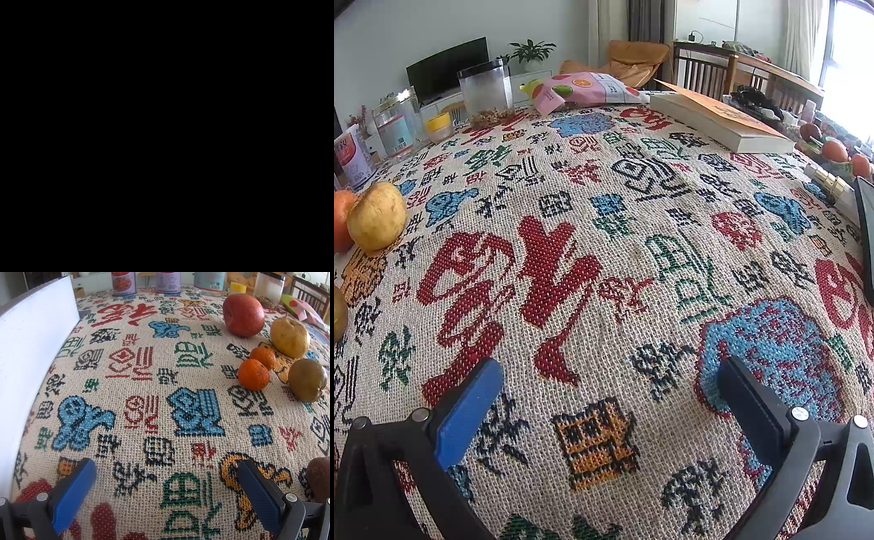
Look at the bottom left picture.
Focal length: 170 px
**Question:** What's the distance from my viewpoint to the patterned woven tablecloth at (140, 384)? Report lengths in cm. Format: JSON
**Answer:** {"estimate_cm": 16.2}

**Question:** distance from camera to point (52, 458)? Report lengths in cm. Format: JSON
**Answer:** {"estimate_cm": 11.2}

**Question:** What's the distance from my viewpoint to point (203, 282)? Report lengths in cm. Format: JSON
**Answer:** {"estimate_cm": 35.2}

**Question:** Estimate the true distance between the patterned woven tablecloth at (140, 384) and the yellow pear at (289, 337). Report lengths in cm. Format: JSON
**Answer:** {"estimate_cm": 21.2}

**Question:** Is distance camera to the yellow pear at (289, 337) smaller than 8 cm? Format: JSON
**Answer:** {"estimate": false}

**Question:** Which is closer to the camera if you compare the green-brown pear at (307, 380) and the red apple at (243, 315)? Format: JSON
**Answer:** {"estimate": "green-brown pear"}

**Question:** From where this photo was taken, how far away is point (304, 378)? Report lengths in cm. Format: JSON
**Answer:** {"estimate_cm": 13.0}

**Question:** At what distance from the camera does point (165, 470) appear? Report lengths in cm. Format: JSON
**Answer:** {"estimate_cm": 11.1}

